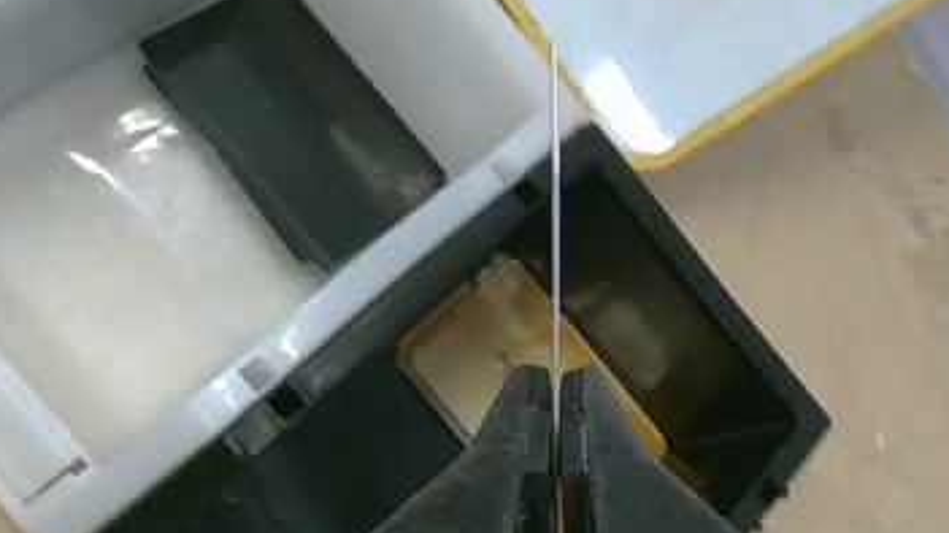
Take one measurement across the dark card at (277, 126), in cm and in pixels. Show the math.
True size ≈ 5.5 cm
Endpoints: (228, 167), (352, 65)
Size in pixels = √((352 − 228)² + (167 − 65)²) = 161 px
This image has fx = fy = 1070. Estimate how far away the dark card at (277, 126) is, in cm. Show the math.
Depth = focal length × true size ÷ size in pixels = 1070 × 5.5 ÷ 161 = 36.6 cm
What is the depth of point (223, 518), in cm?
30.3
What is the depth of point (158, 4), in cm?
31.8
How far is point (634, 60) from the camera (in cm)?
37.7
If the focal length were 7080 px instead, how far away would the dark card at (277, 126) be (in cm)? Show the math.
Depth = focal length × true size ÷ size in pixels = 7080 × 5.5 ÷ 161 = 241.9 cm
